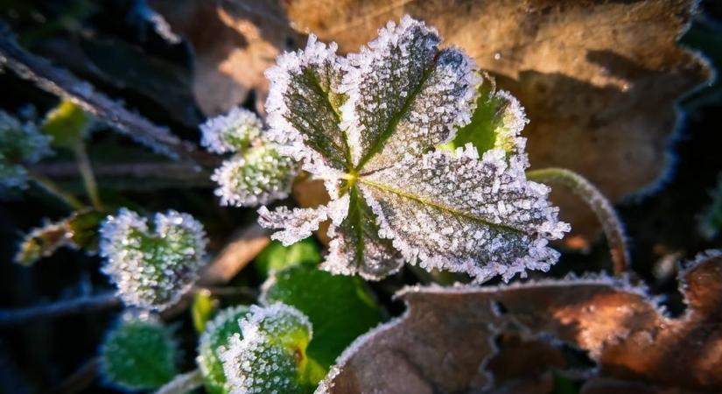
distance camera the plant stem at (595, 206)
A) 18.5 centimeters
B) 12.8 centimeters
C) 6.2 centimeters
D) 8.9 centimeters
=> B
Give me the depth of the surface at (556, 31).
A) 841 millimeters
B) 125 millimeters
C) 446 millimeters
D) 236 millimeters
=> B
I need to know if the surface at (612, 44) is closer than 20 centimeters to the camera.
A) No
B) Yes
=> B
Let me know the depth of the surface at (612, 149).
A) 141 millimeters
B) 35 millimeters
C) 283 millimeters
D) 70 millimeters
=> A
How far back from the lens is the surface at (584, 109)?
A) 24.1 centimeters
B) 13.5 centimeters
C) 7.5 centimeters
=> B
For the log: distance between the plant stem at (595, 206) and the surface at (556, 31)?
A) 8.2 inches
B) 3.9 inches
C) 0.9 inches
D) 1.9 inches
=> C
